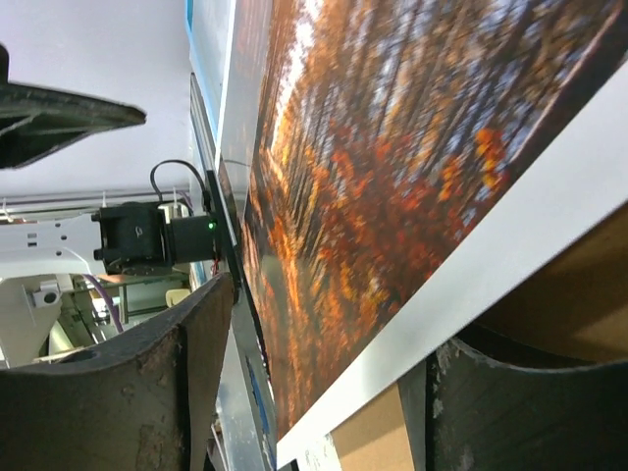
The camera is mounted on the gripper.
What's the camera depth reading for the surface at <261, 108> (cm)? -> Around 25.3 centimeters.
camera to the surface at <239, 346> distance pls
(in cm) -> 49.5 centimeters.
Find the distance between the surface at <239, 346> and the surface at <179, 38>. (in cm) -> approx 48.5 centimeters
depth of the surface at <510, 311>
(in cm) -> About 10.2 centimeters from the camera.
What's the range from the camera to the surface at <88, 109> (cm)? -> Depth: 14.8 centimeters.
